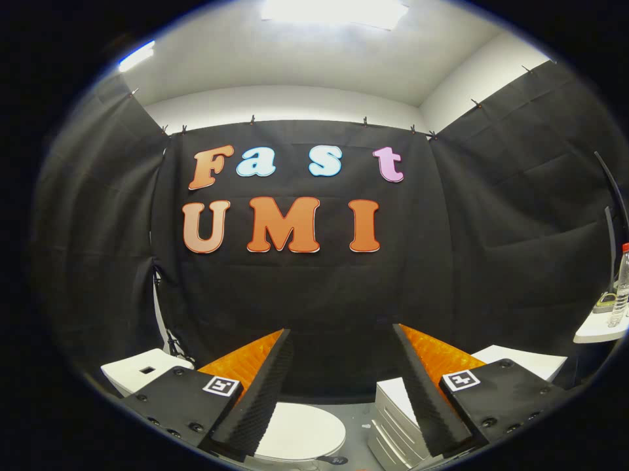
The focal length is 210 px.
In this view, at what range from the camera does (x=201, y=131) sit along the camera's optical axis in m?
1.326

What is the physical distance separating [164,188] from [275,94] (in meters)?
1.942

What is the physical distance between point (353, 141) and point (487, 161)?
0.906m

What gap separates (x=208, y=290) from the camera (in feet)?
3.692

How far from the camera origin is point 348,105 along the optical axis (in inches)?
84.86

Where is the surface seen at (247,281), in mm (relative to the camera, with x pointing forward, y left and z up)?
(1109, 368, -282)

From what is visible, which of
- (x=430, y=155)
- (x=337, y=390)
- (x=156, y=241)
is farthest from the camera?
(x=430, y=155)

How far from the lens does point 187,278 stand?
1.150 m

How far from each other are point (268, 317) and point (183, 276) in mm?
629

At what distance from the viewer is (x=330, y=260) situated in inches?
44.63

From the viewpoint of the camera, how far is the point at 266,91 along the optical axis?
2095 millimetres

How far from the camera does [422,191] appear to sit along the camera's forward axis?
4.135 ft

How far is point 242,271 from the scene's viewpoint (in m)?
1.117

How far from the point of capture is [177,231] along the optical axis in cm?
118.8

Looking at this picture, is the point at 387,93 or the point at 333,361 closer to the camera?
the point at 333,361

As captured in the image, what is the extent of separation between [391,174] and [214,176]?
1.141 metres

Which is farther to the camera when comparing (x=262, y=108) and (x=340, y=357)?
(x=262, y=108)

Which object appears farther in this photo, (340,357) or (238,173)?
(238,173)

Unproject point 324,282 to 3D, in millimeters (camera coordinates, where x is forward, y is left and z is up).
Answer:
(1110, -47, -284)

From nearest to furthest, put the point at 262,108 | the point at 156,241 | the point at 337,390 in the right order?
1. the point at 337,390
2. the point at 156,241
3. the point at 262,108

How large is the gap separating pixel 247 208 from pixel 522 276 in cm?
150.1

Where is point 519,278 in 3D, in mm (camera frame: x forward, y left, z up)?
(647, -960, -225)

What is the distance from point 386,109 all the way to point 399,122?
0.920 feet
